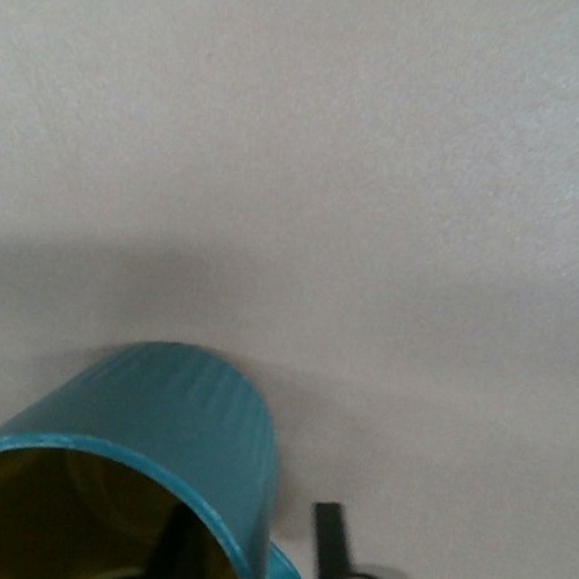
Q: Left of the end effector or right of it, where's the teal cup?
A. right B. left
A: B
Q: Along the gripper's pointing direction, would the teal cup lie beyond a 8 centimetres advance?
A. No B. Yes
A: A
